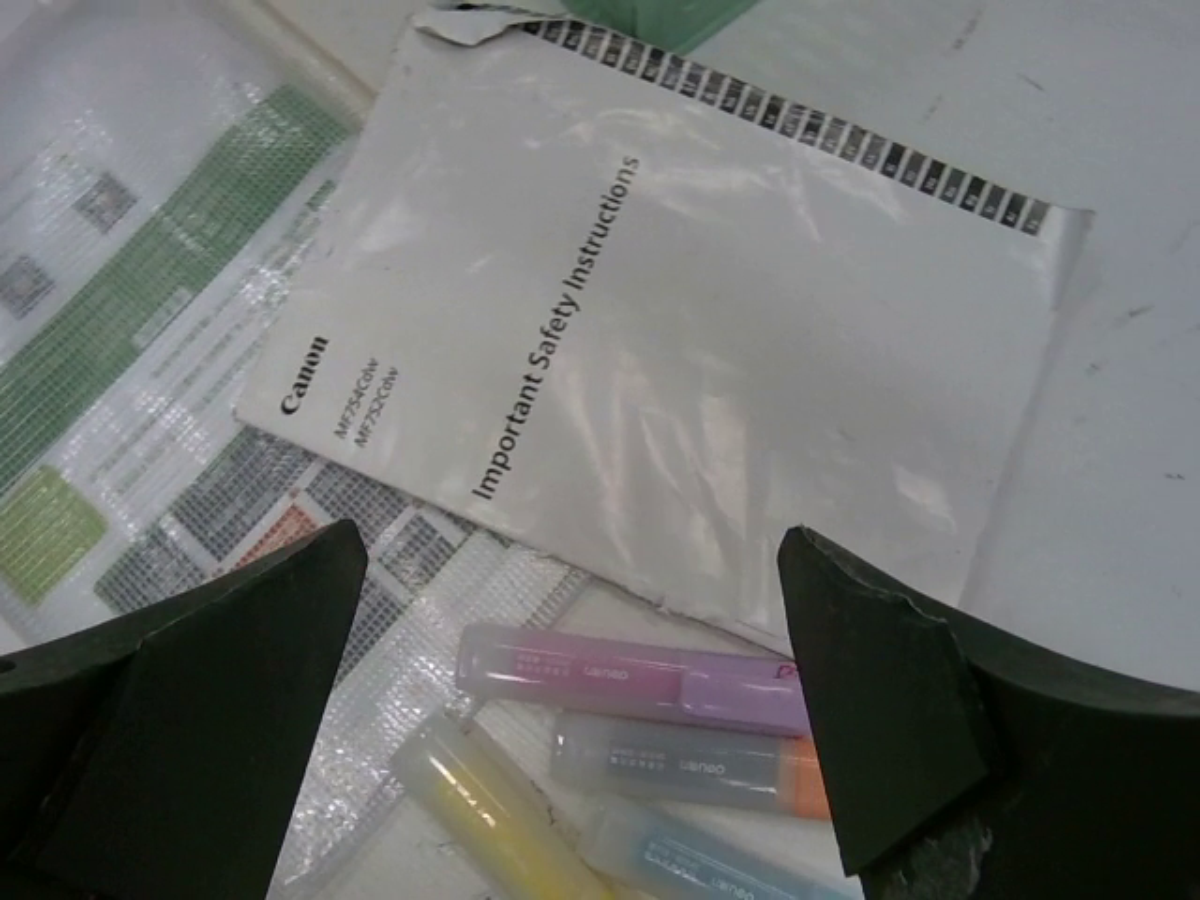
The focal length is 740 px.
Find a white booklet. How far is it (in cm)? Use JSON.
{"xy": [630, 308], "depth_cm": 25.7}
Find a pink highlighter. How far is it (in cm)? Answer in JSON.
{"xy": [732, 692], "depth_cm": 23.3}
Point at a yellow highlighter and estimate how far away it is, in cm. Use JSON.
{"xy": [447, 769], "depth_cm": 24.1}
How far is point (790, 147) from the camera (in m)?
0.26
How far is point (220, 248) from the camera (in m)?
0.28
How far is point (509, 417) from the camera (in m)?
0.26
